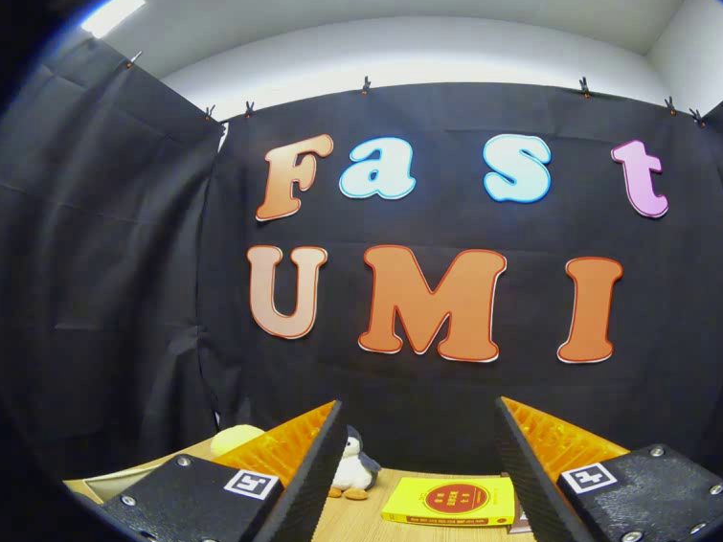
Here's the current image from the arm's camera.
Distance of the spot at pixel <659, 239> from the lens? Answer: Close to 22 inches.
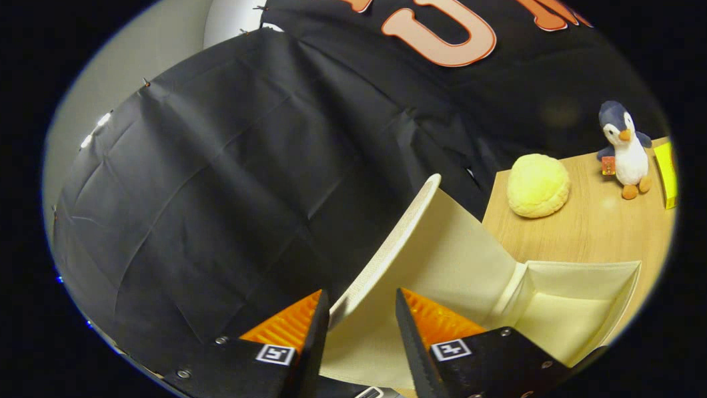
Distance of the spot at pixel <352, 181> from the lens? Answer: Close to 29 inches.
